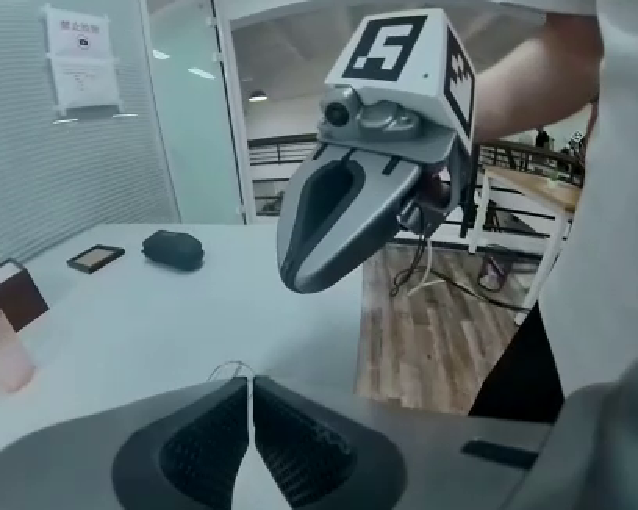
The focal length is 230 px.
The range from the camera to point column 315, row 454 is 62 mm.
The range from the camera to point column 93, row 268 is 384 mm.
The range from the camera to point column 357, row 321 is 310 mm.
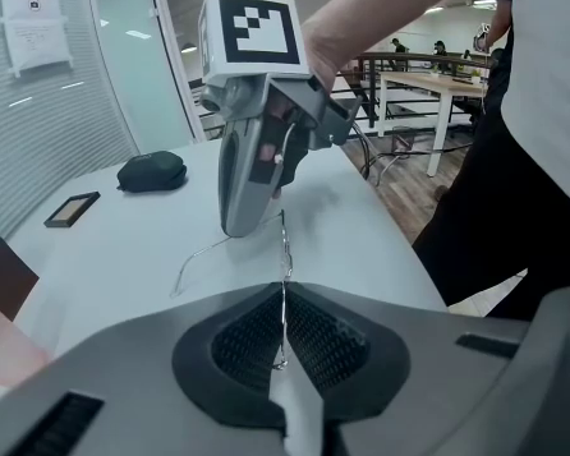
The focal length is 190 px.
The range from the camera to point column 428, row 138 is 1780 mm.
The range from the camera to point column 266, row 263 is 193 mm.
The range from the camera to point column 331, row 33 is 118 mm.
